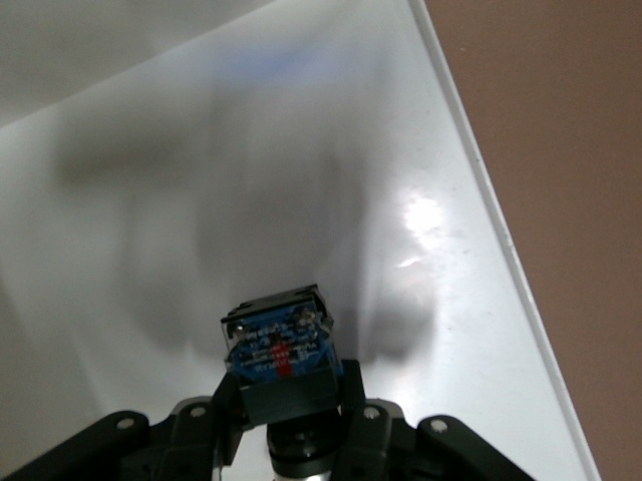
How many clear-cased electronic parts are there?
One
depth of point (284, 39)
14.9cm
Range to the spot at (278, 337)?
13.5cm
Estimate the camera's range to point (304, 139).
15.3cm
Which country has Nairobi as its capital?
Kenya
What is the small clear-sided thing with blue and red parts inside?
It looks like a small electronic module, such as a relay, in a clear case.
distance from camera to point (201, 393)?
16.7cm
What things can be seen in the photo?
Black gripper, clear-cased electronic part, shiny white surface, brown surface
